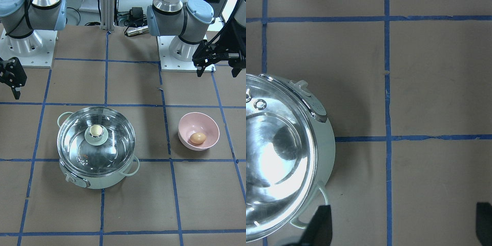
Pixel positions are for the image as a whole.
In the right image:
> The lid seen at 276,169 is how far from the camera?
Approx. 415 mm.
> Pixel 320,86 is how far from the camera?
Approx. 477 mm.
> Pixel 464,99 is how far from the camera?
Approx. 462 mm.
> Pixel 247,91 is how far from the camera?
Approx. 366 mm.
